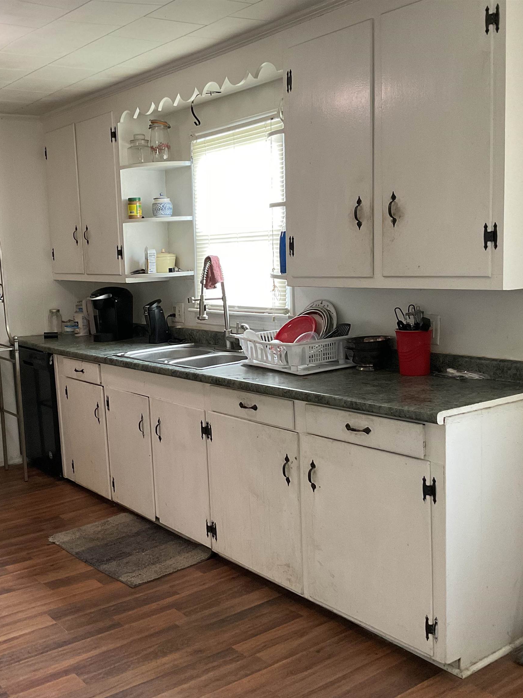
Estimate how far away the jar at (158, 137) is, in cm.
444.4
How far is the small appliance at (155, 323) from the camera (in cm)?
460.2
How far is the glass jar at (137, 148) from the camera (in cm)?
432.8
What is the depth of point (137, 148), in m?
4.261
